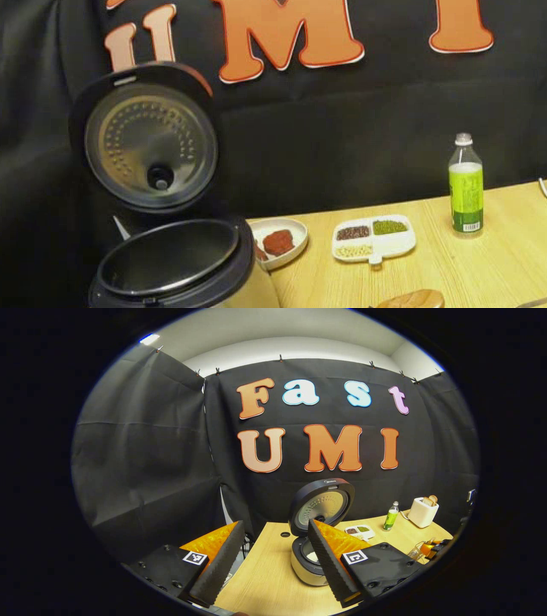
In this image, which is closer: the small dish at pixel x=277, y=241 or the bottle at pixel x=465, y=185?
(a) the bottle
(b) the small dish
a
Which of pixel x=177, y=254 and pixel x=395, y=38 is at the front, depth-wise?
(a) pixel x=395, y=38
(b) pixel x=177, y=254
b
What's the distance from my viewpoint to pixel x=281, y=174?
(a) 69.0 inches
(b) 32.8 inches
b
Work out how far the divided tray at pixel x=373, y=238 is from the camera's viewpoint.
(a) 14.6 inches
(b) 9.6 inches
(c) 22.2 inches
c
